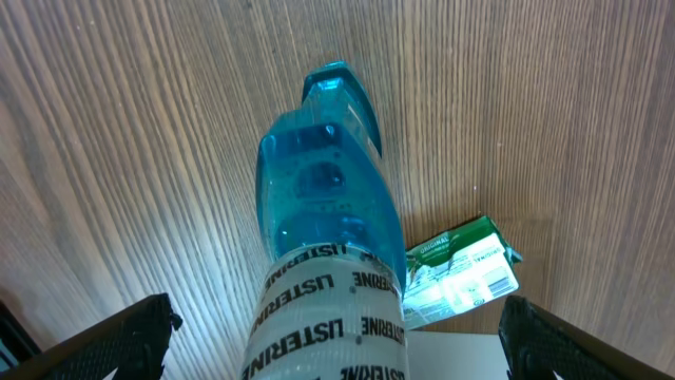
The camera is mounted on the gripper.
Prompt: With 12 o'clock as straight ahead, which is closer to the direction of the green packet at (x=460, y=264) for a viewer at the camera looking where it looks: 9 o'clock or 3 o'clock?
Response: 3 o'clock.

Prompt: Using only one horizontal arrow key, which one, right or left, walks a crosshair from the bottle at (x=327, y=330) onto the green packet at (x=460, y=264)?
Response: Right.

